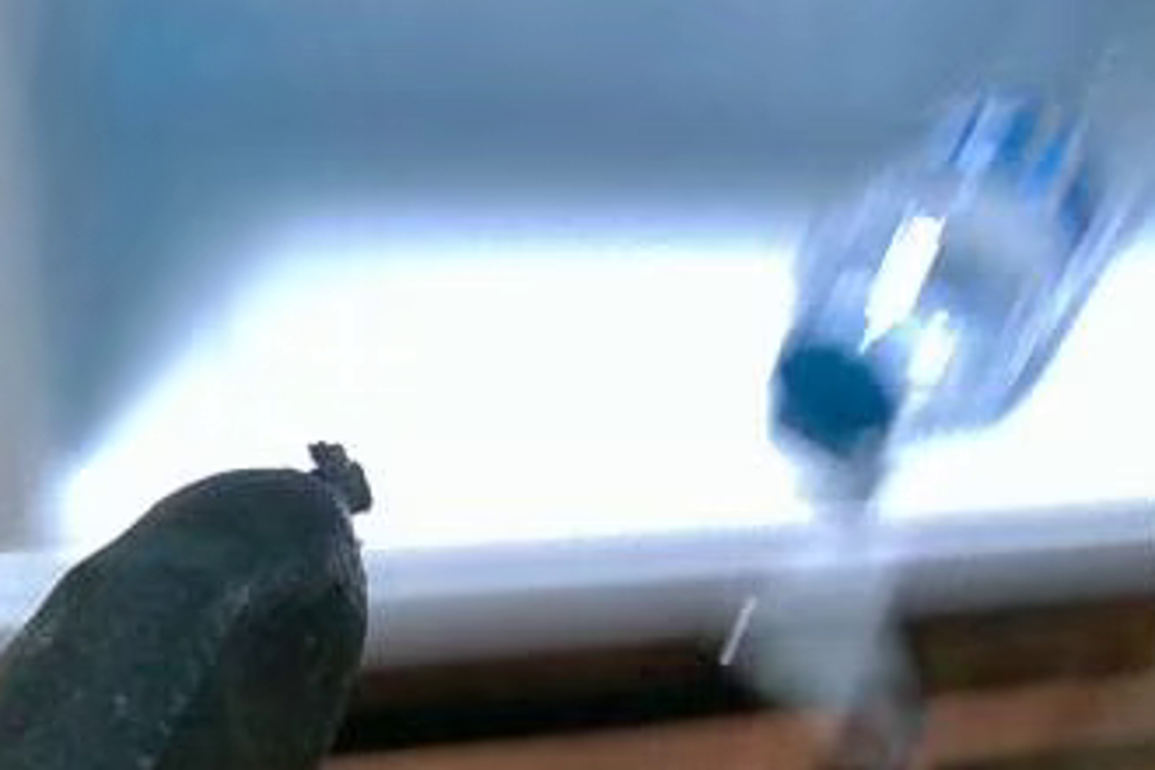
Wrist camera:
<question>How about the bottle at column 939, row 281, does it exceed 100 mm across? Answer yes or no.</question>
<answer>no</answer>
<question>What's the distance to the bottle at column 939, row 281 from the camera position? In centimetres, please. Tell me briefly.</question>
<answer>The z-distance from the camera to the bottle at column 939, row 281 is 36.0 cm.</answer>
